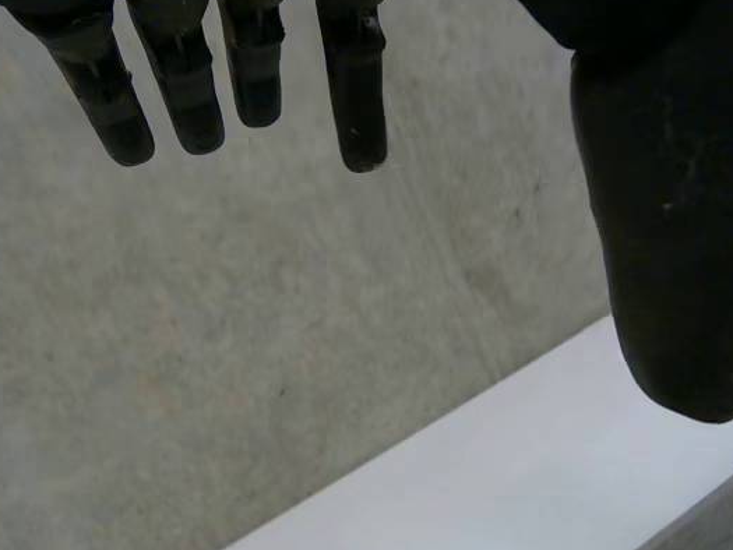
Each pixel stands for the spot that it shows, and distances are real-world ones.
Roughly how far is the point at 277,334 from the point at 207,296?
0.07 metres

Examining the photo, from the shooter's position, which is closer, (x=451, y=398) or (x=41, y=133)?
(x=41, y=133)

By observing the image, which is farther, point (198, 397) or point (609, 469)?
point (198, 397)

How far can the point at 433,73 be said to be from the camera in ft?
1.88

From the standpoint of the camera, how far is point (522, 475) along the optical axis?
398mm

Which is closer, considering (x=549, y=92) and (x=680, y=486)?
(x=680, y=486)

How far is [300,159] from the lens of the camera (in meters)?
0.52

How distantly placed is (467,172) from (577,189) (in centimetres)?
14.0

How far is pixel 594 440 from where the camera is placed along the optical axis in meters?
0.41

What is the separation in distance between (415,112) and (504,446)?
33.4cm

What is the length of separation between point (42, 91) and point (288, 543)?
1.402 ft

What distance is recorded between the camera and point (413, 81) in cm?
56.5

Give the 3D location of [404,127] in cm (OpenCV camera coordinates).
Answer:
(3.8, -14.8, 55.9)

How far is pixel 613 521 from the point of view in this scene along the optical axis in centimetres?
32.2

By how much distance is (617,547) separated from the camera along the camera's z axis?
0.30m

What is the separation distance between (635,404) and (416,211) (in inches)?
10.46

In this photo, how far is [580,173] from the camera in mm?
624

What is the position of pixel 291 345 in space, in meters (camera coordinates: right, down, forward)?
(-0.070, 0.066, 0.510)

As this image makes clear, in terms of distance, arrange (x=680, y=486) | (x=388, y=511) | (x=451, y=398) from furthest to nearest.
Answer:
(x=451, y=398), (x=388, y=511), (x=680, y=486)

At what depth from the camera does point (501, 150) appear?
59.3cm

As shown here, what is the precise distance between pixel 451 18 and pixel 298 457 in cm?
47.1

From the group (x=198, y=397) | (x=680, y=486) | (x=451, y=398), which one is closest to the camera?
(x=680, y=486)

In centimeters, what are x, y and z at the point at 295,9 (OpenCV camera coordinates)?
(-6.8, -25.4, 53.1)
